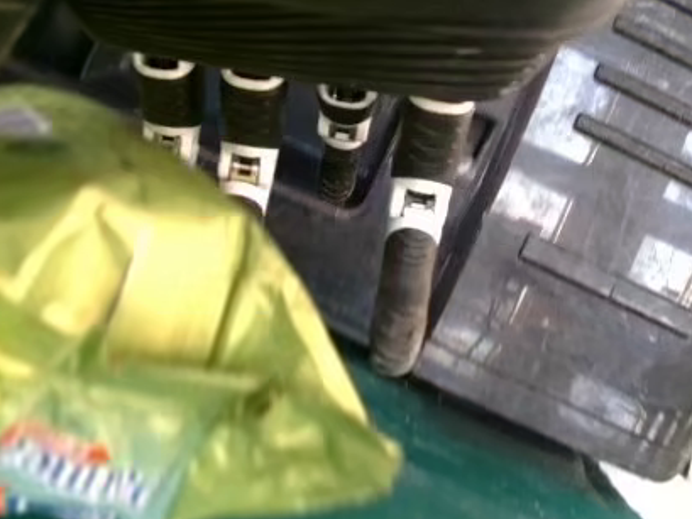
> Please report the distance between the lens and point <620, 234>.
~0.185 m
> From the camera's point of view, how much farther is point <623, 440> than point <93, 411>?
~0.131 m
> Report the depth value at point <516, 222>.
~0.186 m
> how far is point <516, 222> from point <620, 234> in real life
~0.034 m
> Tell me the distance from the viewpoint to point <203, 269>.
~0.064 m
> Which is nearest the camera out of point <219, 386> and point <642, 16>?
Point <219, 386>
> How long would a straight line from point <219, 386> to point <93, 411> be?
~0.013 m
